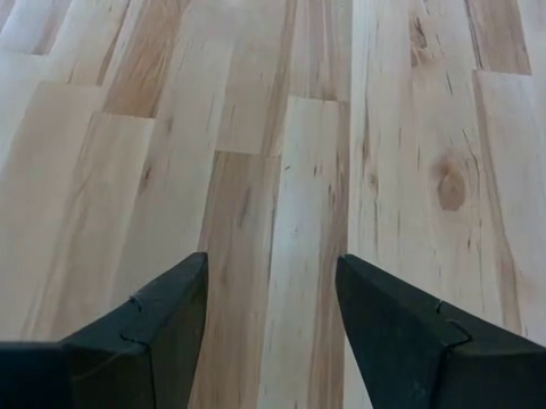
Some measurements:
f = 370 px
- Which is closer to the camera if you compare point column 286, row 59 and point column 185, row 161?
= point column 185, row 161
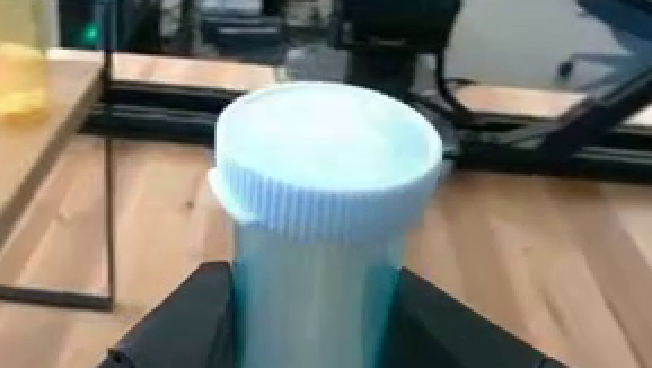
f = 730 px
- Which is closer to the camera if you compare point column 195, row 77 and point column 490, row 179?
= point column 490, row 179
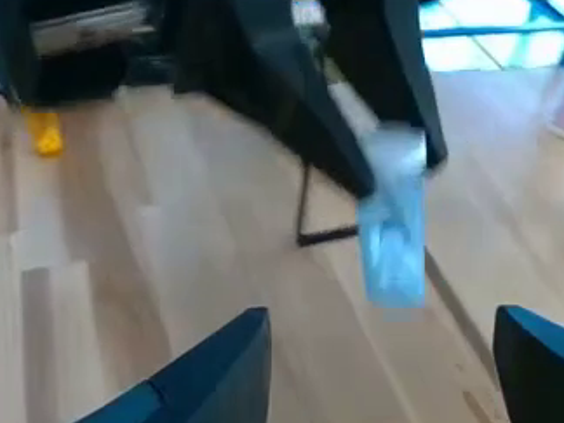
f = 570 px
- Which is closer to the camera if you compare point column 75, row 120 and point column 354, row 312?
= point column 354, row 312
